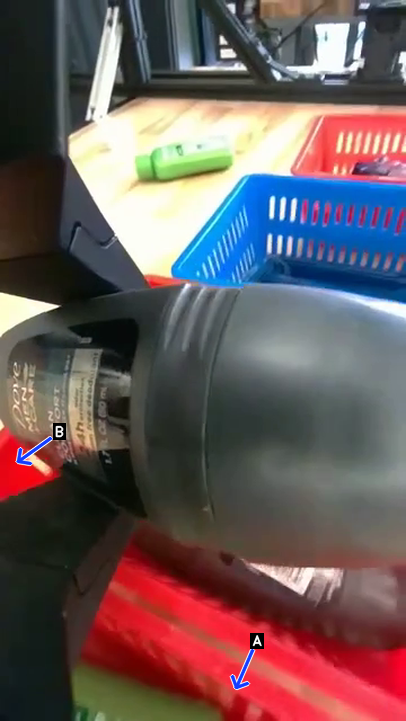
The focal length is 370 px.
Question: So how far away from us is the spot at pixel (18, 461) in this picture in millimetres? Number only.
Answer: 125

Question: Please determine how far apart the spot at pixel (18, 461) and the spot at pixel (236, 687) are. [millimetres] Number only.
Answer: 92

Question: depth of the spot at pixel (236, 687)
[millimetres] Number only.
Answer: 75

